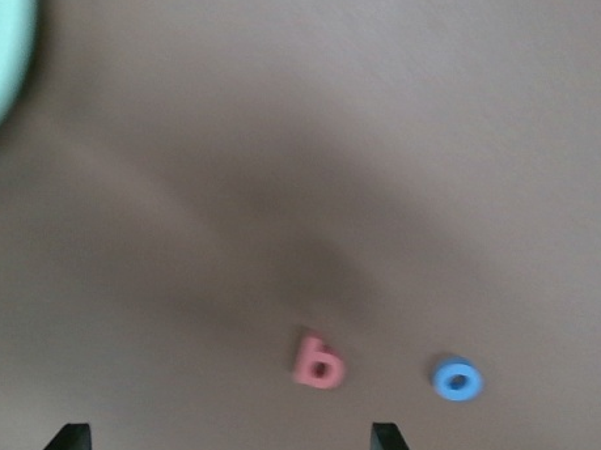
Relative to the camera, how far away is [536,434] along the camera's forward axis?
31.0cm

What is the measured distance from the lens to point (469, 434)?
0.312 meters

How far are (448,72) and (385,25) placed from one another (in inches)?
1.49

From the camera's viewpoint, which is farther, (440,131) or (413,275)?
(413,275)

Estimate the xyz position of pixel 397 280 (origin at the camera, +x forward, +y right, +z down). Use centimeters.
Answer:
(28.4, 5.3, 3.1)

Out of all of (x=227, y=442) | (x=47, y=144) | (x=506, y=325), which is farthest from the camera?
(x=227, y=442)

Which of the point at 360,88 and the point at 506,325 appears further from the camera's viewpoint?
the point at 506,325

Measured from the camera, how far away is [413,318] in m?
0.291

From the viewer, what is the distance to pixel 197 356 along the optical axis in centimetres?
30.3

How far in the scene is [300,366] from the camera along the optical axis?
29.8 centimetres

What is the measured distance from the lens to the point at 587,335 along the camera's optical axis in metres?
0.290

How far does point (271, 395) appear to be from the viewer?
310 mm

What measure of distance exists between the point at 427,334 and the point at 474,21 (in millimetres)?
165

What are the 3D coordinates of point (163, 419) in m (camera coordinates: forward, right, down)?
(0.318, -0.089, 0.126)

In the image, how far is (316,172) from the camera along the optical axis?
0.269 metres

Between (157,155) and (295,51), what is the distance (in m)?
0.089

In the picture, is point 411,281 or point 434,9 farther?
point 411,281

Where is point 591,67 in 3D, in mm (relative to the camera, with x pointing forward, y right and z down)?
(250, 136, -74)

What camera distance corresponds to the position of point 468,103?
0.841 feet

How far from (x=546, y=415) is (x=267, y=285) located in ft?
0.600

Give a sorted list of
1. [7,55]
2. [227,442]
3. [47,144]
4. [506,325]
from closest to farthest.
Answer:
[7,55]
[47,144]
[506,325]
[227,442]

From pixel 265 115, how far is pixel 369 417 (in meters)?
0.192

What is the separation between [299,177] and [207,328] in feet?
0.350
